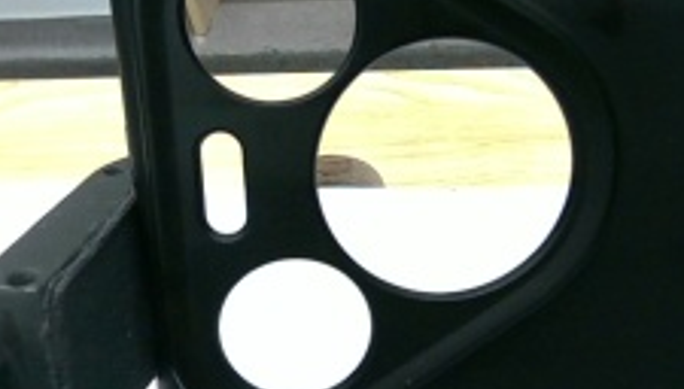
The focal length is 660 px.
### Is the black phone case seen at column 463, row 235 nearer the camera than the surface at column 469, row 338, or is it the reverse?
The surface at column 469, row 338

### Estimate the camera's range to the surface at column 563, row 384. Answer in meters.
0.083 meters

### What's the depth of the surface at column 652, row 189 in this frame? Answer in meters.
0.075 meters

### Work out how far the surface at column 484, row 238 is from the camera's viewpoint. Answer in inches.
8.9 inches

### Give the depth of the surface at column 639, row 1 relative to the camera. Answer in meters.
0.068 meters

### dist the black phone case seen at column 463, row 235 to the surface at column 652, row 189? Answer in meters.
0.154 meters

